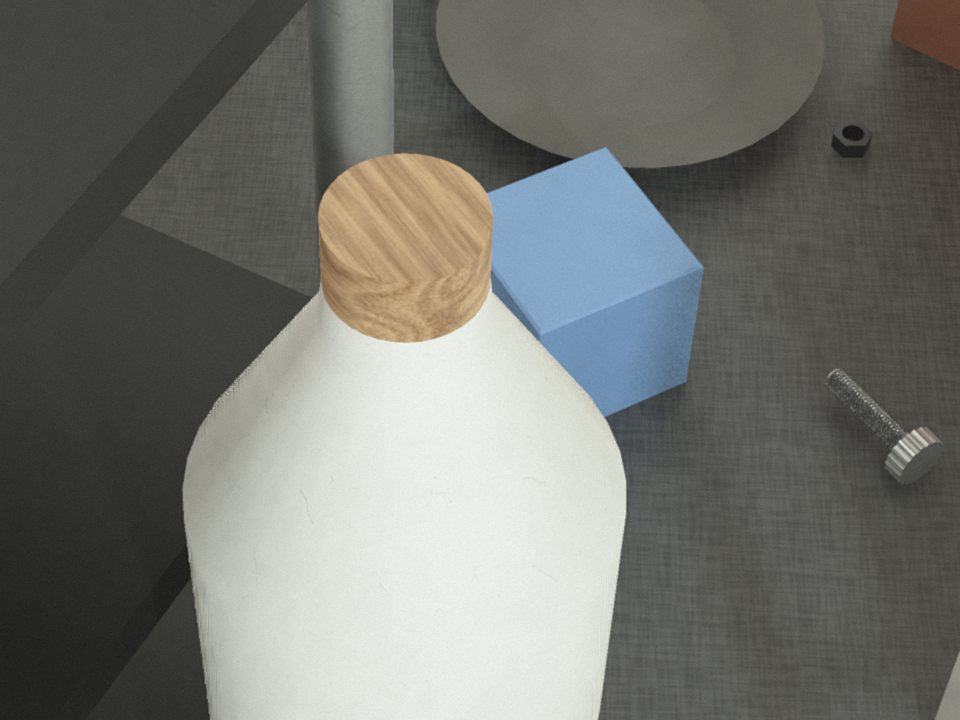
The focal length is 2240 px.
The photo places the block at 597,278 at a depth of 27.9 inches.
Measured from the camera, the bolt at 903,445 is 28.5 inches away.
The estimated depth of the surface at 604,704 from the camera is 26.8 inches.
